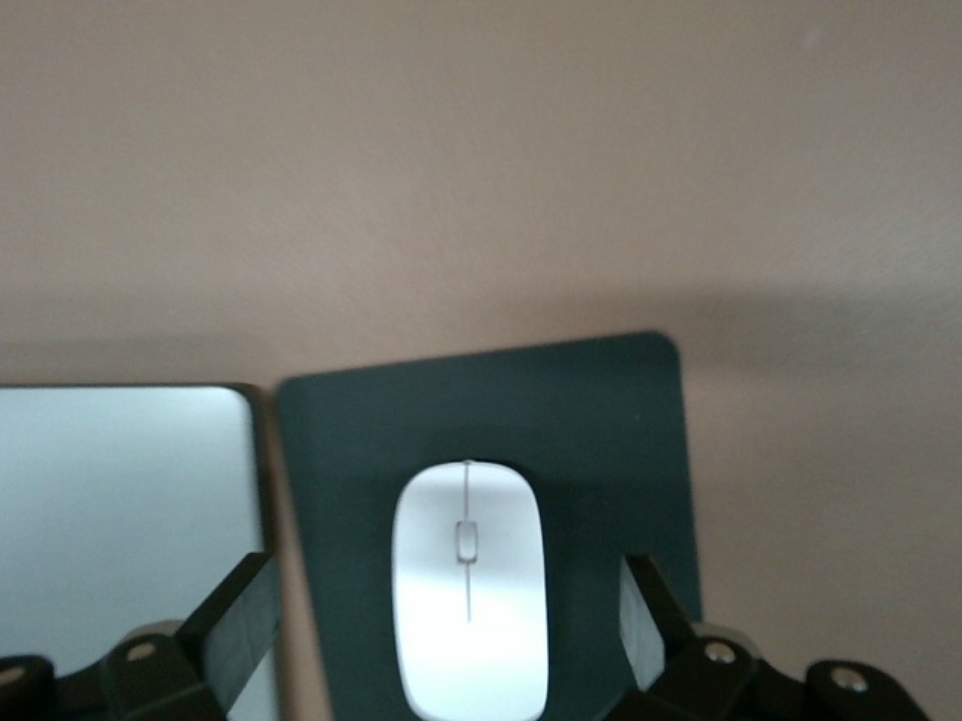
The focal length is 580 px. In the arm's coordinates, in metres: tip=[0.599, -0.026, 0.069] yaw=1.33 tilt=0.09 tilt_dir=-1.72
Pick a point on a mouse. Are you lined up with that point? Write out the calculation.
Mouse: at (466, 539)
Spot straight below the gripper: (469, 521)
Gap right in the picture ≈ -0.001 m
Gap up in the picture ≈ -0.008 m
Picture right, in the arm's axes = (cos(yaw), sin(yaw)) = (cos(1.33), sin(1.33)) = (0.238, 0.971)
Picture up, in the arm's axes = (-sin(yaw), cos(yaw)) = (-0.971, 0.238)
Move = gap right × picture right + gap up × picture up = -0.001 × (0.238, 0.971) + (-0.008) × (-0.971, 0.238) = (0.008, -0.003) m
New position = tip + move = (0.599, -0.026) + (0.008, -0.003) = (0.607, -0.029) m
Distance to move = √(0.008² + (-0.003)²) = 0.009 m
Lined up (within 0.02 m)? 0.009 < 0.02, so yes
